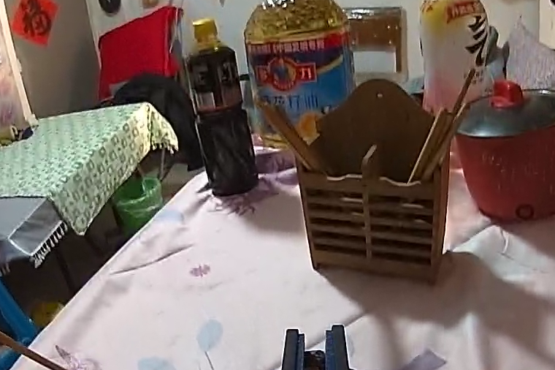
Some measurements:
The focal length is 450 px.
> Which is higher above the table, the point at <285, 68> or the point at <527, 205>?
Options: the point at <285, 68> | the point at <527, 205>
the point at <285, 68>
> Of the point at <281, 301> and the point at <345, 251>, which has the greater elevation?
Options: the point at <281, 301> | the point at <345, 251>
the point at <345, 251>
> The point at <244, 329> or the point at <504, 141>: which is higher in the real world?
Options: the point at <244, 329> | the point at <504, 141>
the point at <504, 141>
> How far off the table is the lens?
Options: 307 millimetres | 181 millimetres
307 millimetres
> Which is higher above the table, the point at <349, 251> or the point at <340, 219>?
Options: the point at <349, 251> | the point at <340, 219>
the point at <340, 219>
